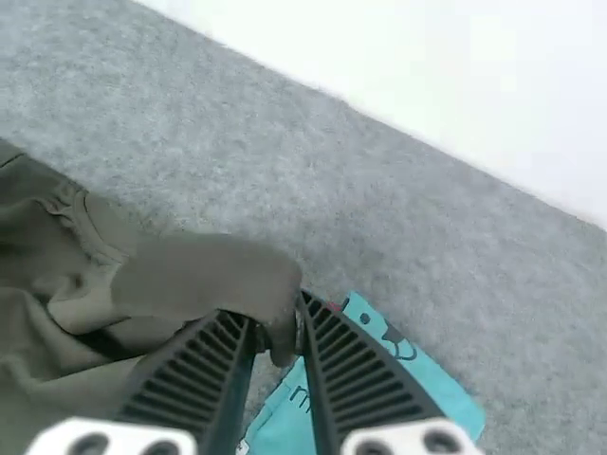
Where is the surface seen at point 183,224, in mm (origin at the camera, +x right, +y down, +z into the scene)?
(-93, 0, 345)

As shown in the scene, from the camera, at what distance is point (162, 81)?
375 millimetres

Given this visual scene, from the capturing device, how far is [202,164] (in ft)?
1.20

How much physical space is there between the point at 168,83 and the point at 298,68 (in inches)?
4.81

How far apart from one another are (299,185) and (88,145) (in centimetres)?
17.4

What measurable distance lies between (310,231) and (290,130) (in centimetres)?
10.0

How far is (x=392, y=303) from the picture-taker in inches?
15.18

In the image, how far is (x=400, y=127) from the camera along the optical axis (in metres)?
0.45

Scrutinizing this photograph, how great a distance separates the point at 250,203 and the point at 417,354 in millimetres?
186

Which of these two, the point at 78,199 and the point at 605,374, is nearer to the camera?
the point at 78,199

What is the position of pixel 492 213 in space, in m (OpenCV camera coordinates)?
(0.206, -0.011, 0.462)

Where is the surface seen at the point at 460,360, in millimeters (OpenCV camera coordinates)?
(146, 124, 394)

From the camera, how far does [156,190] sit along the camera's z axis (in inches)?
13.62

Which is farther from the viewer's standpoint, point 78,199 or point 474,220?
point 474,220

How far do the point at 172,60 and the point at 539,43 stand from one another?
11.89 inches

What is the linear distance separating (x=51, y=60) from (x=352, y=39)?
249 millimetres

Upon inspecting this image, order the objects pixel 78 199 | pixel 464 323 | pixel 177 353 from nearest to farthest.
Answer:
pixel 177 353, pixel 78 199, pixel 464 323

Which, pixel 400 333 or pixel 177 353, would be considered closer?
pixel 177 353

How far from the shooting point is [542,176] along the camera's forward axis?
46.3 cm

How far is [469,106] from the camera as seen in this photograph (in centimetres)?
40.8

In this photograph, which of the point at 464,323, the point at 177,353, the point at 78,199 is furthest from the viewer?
the point at 464,323

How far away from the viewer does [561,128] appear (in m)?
0.40

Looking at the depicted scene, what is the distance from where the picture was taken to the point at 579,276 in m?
0.48
